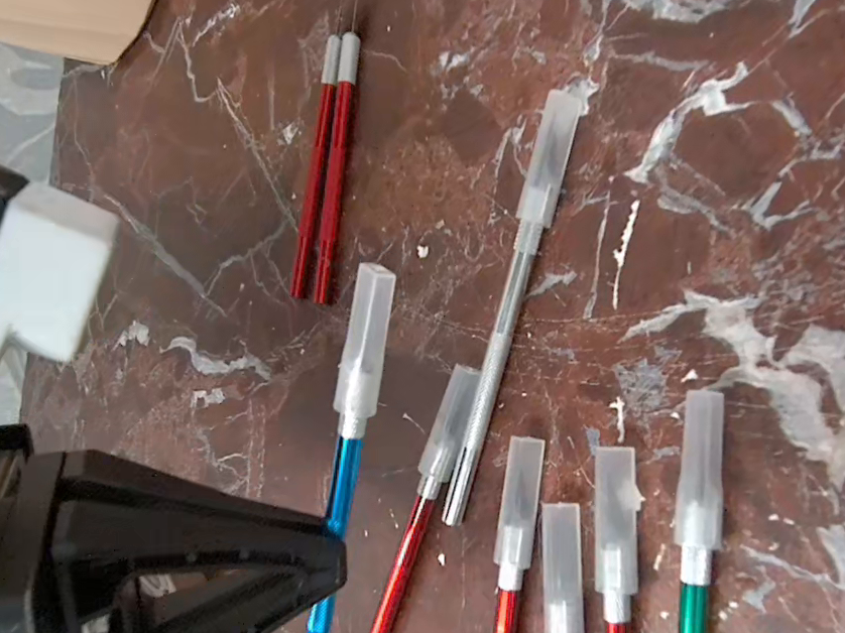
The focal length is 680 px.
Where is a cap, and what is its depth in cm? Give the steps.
Position in the image: (361, 364)
Edge pixels: (350, 437), (375, 263)
Size in the image = √((375 - 350)² + (437 - 263)²) = 176 px
Real size ≈ 4.8 cm
Distance from the camera = focal length × real size / size in the image = 680 × 4.8 / 176 = 18.5 cm
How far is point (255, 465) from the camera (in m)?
0.34
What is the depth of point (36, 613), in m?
0.15
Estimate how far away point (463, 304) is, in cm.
25.9
